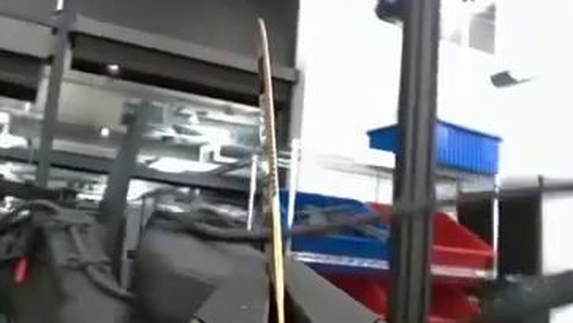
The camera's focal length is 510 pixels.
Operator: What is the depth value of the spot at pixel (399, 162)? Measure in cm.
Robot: I'd estimate 57.3 centimeters.
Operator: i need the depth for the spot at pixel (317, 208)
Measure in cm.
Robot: The spot at pixel (317, 208) sits about 244.3 centimeters away.
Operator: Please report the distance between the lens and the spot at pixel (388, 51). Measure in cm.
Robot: It's roughly 351.3 centimeters from the lens.
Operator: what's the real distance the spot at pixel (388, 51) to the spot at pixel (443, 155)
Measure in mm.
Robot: The distance is about 1155 millimeters.
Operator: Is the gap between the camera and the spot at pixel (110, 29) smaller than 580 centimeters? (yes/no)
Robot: Yes
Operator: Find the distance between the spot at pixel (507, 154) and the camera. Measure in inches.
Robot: Somewhere near 118.9 inches.
